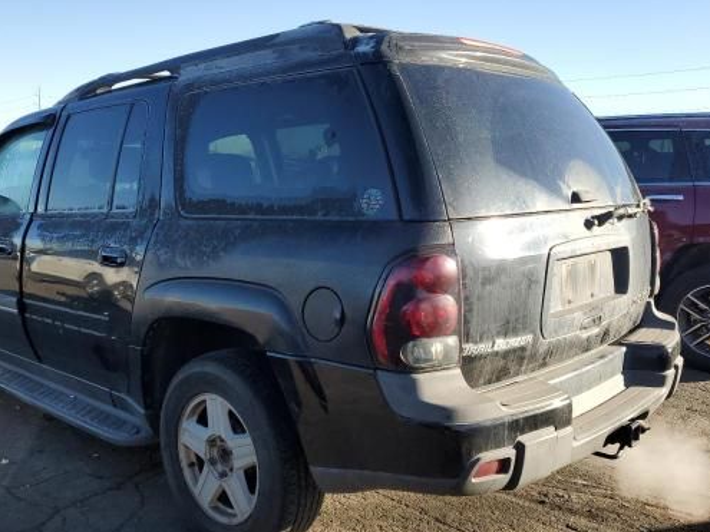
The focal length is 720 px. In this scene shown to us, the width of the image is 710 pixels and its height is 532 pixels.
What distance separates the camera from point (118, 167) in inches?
136

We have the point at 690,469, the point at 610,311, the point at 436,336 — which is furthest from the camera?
the point at 690,469

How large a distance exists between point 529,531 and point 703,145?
385 centimetres

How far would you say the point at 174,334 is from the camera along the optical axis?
10.3ft

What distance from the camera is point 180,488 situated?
10.0 feet

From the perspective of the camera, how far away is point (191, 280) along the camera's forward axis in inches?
114

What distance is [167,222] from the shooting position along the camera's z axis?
308 cm

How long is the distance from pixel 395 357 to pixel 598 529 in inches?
59.4

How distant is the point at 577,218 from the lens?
114 inches

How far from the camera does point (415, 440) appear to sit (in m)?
2.30

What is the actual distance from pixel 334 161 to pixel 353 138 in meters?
0.11

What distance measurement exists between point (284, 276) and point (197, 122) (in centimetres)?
98

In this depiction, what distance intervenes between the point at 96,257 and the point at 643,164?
450 centimetres

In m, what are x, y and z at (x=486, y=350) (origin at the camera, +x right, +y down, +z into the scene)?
(0.45, 0.29, 2.48)

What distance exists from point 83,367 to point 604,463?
2786 mm

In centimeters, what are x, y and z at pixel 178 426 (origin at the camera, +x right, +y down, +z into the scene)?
(-76, 69, 303)

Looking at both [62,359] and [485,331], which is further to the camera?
[62,359]

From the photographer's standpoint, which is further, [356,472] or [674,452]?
[674,452]

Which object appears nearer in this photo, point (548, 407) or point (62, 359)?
point (548, 407)

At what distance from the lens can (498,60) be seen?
304 cm

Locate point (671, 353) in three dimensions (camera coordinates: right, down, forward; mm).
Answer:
(1391, 386, 3213)

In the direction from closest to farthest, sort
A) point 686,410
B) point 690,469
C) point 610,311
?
point 610,311 → point 690,469 → point 686,410

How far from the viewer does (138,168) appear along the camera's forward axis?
3315mm
